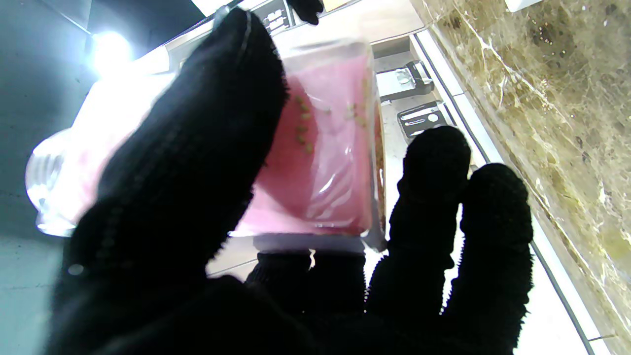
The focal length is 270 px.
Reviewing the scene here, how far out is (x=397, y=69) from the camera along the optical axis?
2.197 ft

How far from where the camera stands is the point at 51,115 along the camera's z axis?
4.474ft

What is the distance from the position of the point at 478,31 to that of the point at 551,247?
1.163 ft

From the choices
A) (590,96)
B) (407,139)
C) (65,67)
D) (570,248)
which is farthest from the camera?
(65,67)

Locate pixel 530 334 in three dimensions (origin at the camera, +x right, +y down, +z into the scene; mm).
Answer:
(305, 221, 384)

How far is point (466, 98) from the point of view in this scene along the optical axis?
1.825ft

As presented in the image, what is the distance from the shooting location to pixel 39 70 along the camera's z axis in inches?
53.09

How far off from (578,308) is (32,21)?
91.78 inches

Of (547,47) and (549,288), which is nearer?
(547,47)

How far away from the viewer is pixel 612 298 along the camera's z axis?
12.47 inches

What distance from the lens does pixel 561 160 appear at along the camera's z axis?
12.25 inches

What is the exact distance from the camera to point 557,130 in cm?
29.5

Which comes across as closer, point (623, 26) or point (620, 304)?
point (623, 26)

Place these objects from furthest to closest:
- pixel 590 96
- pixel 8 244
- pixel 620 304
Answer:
pixel 8 244 > pixel 620 304 > pixel 590 96

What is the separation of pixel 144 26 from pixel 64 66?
2.738ft

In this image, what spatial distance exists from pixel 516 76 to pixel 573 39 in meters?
0.110

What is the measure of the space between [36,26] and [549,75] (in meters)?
2.154

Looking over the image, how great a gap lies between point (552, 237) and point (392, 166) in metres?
0.280

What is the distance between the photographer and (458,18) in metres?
0.421

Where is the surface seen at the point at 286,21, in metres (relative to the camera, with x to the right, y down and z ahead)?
(-0.114, -0.558, 0.938)

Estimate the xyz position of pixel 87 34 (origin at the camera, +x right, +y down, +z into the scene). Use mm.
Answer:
(-1447, -917, 1656)

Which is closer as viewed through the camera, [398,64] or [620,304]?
[620,304]

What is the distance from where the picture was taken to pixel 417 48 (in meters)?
0.673
